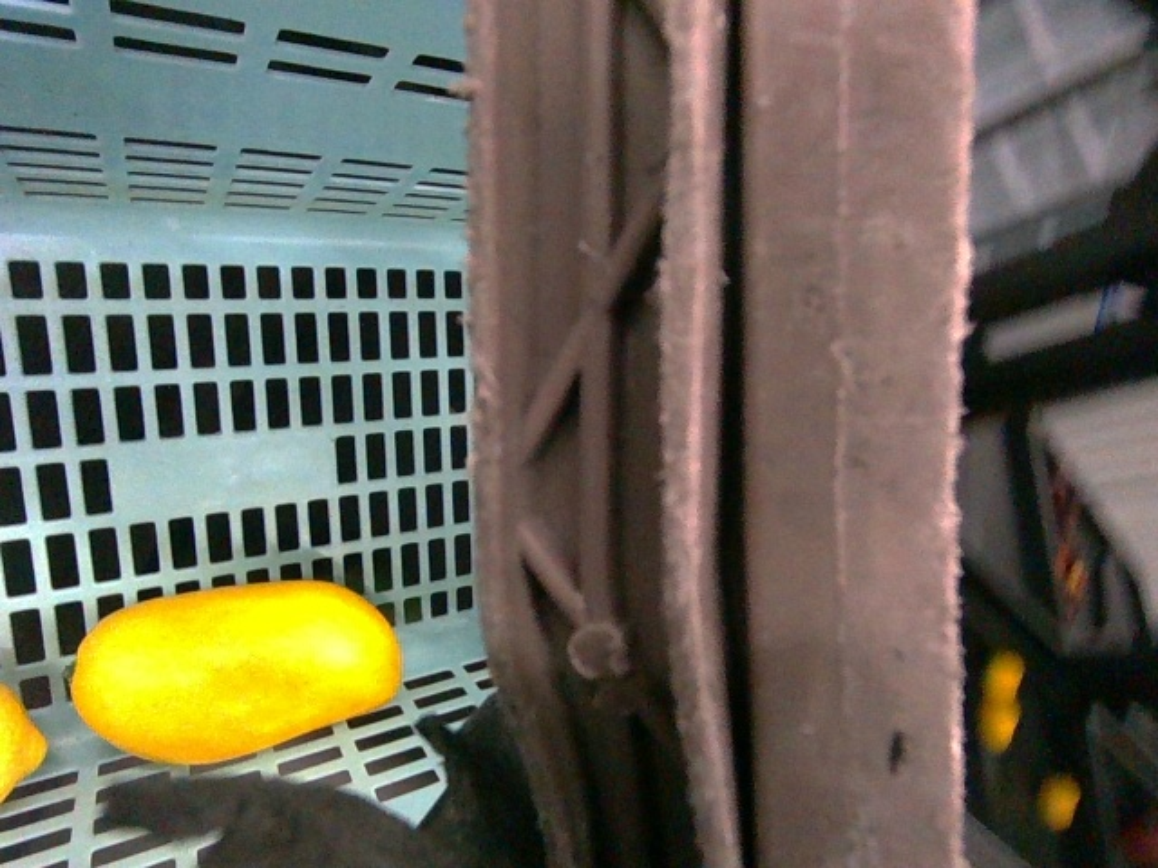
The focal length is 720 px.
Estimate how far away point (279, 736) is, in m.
0.263
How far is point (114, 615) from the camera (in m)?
0.257
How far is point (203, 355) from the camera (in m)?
0.282
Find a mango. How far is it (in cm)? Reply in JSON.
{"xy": [237, 671], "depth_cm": 25.6}
